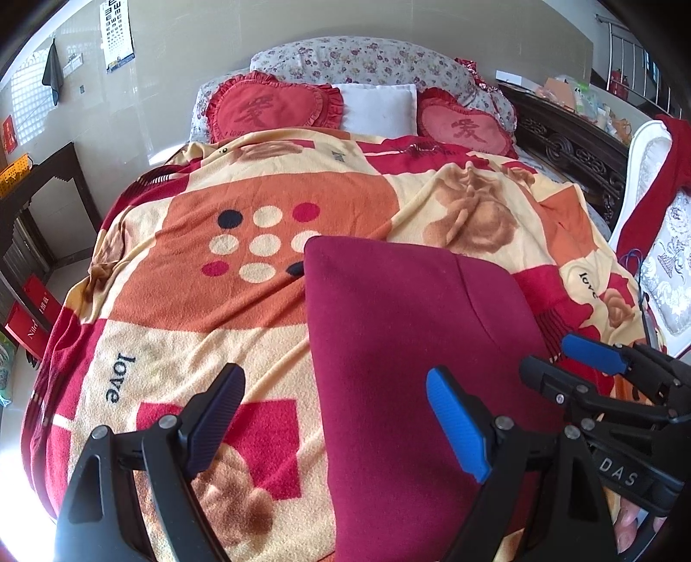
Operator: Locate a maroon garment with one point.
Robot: x=410, y=346
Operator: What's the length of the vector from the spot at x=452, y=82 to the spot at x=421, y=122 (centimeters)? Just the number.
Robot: 27.6
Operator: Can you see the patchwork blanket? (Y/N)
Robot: Y
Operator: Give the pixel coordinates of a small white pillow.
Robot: x=380, y=108
